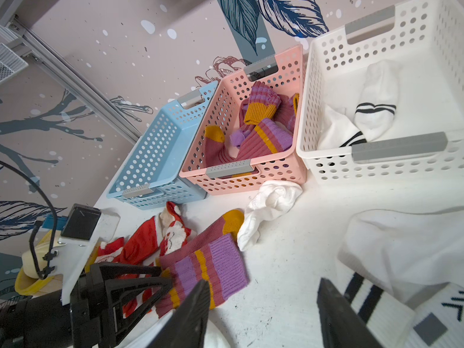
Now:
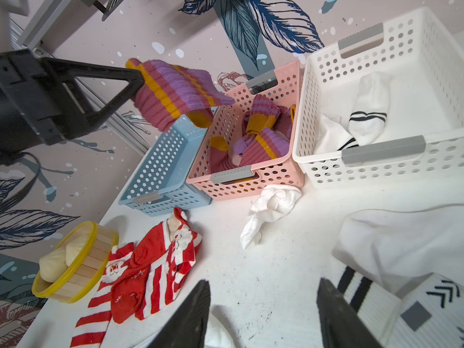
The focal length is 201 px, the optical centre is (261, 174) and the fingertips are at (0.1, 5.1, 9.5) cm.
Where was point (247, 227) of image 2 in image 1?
[244, 226]
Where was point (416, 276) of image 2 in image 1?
[430, 284]
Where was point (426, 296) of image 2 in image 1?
[442, 308]
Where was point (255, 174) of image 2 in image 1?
[254, 169]
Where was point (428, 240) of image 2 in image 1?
[443, 245]
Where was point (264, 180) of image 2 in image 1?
[263, 176]
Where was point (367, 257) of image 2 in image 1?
[376, 262]
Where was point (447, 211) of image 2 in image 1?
out of view
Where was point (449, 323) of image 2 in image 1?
out of view
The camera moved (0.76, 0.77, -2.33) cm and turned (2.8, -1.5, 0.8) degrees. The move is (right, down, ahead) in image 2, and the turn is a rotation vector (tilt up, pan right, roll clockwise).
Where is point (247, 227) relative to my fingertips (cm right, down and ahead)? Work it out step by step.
In image 1: (244, 226)
Lens distortion: small
Corrected for the turn = (244, 226) rotated by (-2.8, 1.5, -0.8) degrees = (250, 237)
Parallax in y = 237 − 227 = 10 px
Pixels from centre = 237 − 174 = 63 px
Depth = (focal length × move down − pixels from centre × move ahead) ÷ parallax = (201 × 0.77 − 63 × (-2.33)) ÷ 10 = (154.77 − (-146.79)) ÷ 10 = 301.56 ÷ 10 = 30.2 cm
Right of the camera ≈ -2.2 cm
Down from the camera ≈ 7.4 cm
From the fingertips = (right, down, depth) − fingertips = (-2.2, 7.4, 30.2) − (0.1, 5.1, 9.5) = (-2.3, 2.3, 20.7) cm
Between the fingers? no
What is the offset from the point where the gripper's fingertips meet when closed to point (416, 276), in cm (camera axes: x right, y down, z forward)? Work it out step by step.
In image 1: (430, 284)
Lens distortion: small
Corrected for the turn = (430, 284) rotated by (-2.8, 1.5, -0.8) degrees = (446, 297)
Parallax in x = 446 − 416 = 30 px
Pixels from centre = 446 − 261 = 185 px
Depth = (focal length × move right − pixels from centre × move ahead) ÷ parallax = (201 × 0.76 − 185 × (-2.33)) ÷ 30 = (152.76 − (-431.05)) ÷ 30 = 583.81 ÷ 30 = 19.5 cm
Right of the camera ≈ 15.1 cm
Down from the camera ≈ 9.2 cm
From the fingertips = (right, down, depth) − fingertips = (15.1, 9.2, 19.5) − (0.1, 5.1, 9.5) = (15.0, 4.1, 10.0) cm
Between the fingers? no
